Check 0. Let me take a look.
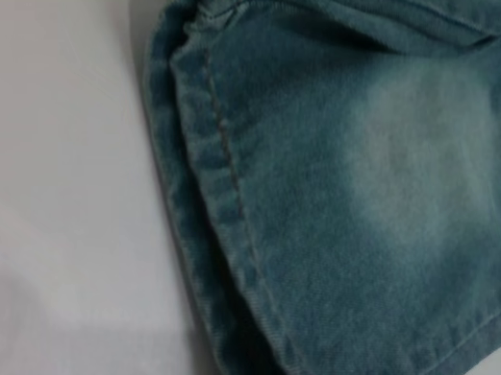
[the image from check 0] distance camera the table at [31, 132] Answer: Around 13.0 centimetres.
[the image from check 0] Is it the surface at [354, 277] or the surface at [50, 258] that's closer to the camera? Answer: The surface at [50, 258].
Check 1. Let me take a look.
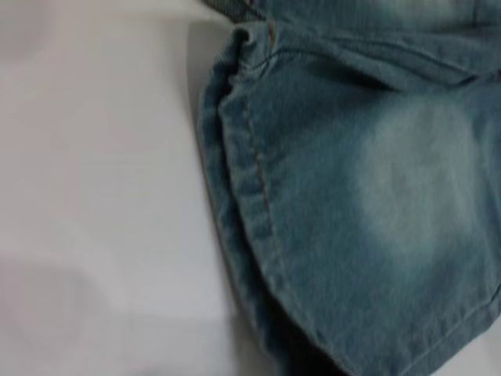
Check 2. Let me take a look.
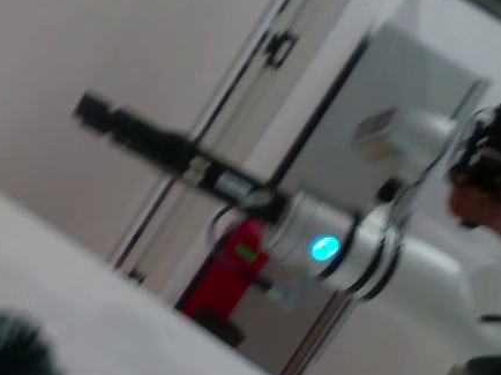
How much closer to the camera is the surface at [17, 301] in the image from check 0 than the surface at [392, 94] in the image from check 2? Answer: 157.0 centimetres.
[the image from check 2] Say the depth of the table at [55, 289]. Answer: Around 55.8 centimetres.
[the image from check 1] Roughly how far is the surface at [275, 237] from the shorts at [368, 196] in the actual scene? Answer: Around 6.9 centimetres.
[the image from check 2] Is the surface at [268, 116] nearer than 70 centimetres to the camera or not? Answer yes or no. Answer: No.
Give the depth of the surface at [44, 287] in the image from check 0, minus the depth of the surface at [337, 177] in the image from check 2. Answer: -157.0 centimetres.
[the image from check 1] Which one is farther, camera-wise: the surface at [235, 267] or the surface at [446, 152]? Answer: The surface at [446, 152].
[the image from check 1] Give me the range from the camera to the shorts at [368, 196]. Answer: Around 22.1 centimetres.
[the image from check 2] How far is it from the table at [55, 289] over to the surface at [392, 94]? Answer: Around 127.5 centimetres.
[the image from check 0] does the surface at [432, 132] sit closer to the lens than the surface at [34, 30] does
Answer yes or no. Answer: No.
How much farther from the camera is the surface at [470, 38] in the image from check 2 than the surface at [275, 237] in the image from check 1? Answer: 197.4 centimetres.
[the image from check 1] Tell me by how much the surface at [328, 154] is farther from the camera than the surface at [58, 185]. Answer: Around 7.7 centimetres.
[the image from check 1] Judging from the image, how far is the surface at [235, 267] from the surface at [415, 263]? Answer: Around 12.5 centimetres.
